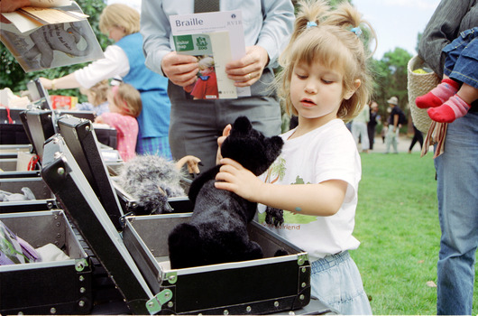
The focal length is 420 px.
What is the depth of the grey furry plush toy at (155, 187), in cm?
169.1
